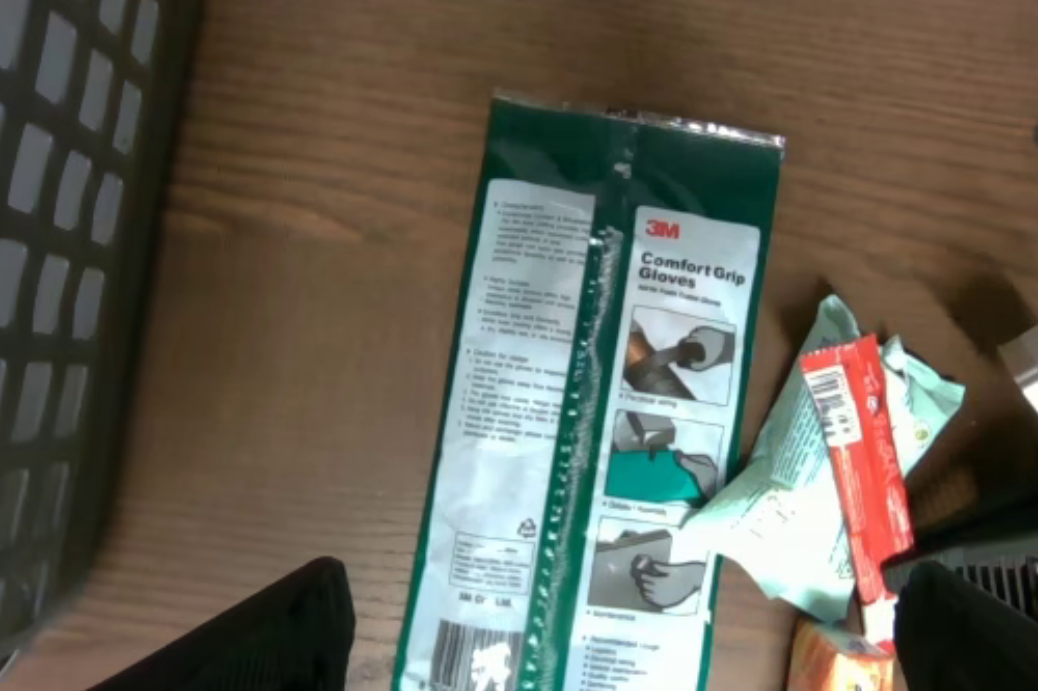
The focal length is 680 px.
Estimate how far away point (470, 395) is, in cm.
29.0
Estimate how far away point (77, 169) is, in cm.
22.9
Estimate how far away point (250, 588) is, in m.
0.287
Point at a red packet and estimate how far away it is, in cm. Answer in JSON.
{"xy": [843, 368], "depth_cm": 28.4}
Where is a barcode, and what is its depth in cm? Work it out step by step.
Location: (474, 658)
Opposite edges: (432, 657), (512, 669)
Span in the image = sqrt((512 - 432)^2 + (669 - 657)^2) = 81 px
Physical span: about 3.3 cm
Distance from the camera = focal length * physical span / span in the image = 680 * 3.3 / 81 = 27.7 cm
